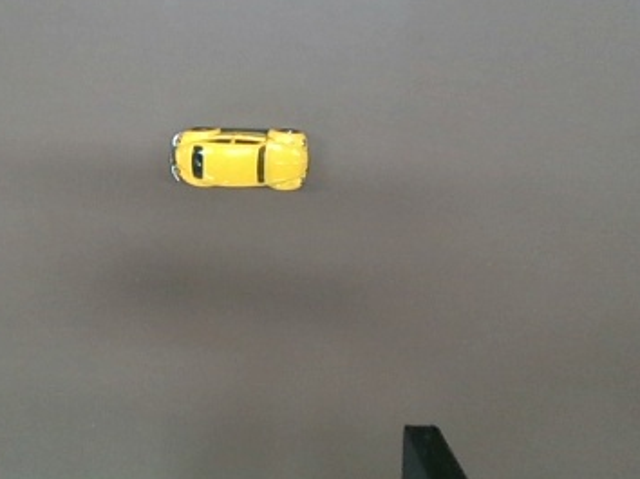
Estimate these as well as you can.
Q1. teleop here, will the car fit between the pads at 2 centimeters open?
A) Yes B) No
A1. B

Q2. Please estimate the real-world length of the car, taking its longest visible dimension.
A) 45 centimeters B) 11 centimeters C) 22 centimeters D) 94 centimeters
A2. B

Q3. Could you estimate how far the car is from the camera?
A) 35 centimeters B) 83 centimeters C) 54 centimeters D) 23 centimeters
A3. C

